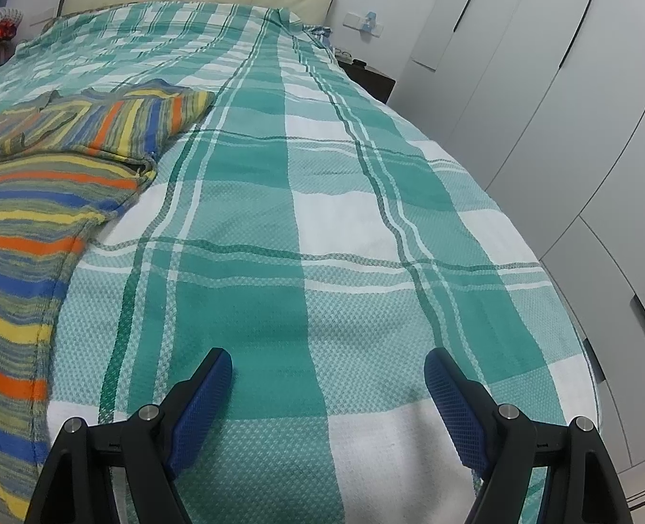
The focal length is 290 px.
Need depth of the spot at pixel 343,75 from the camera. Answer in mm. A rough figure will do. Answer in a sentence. In this image, the depth of the spot at pixel 343,75 is roughly 755 millimetres.
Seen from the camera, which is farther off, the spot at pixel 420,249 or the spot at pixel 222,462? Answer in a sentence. Between the spot at pixel 420,249 and the spot at pixel 222,462, the more distant from the lens is the spot at pixel 420,249.
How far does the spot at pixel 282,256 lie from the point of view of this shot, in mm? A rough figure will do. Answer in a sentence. From the lens, the spot at pixel 282,256 is about 175 millimetres away.
